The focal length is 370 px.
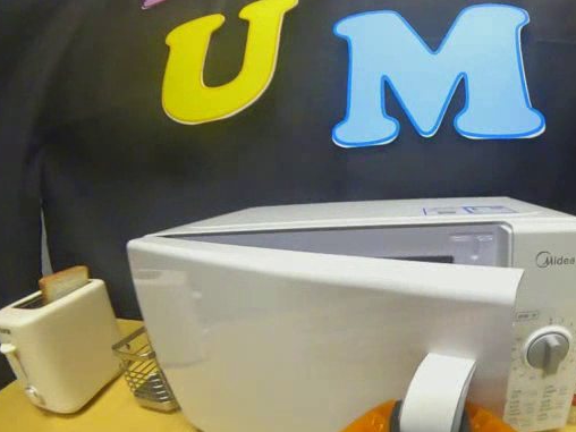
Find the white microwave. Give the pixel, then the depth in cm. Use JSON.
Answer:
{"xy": [533, 231], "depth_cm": 21.6}

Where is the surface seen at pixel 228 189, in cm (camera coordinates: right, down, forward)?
(-11.2, -5.5, 67.9)

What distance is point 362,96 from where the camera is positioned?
0.578 meters

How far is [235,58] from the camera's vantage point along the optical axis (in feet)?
2.184

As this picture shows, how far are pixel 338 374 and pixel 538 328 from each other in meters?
0.183

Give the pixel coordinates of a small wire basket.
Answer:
(144,371)

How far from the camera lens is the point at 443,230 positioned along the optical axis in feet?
0.851

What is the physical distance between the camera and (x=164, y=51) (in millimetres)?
738

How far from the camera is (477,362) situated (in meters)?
0.107

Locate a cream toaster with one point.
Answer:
[57, 346]

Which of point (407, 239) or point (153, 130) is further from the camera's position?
point (153, 130)

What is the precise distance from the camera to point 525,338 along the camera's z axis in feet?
0.734

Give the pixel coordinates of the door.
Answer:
(305, 346)

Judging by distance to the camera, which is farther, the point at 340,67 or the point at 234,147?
the point at 234,147

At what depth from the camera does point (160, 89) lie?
2.397 ft

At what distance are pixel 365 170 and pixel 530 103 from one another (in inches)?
11.66

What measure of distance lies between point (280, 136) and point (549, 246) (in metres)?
0.500

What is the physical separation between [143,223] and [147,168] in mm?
129

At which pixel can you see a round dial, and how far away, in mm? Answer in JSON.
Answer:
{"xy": [547, 348], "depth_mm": 214}

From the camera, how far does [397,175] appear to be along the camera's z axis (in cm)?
56.4

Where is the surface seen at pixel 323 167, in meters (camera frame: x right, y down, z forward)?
(0.056, -0.092, 0.610)

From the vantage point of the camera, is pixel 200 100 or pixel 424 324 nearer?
pixel 424 324
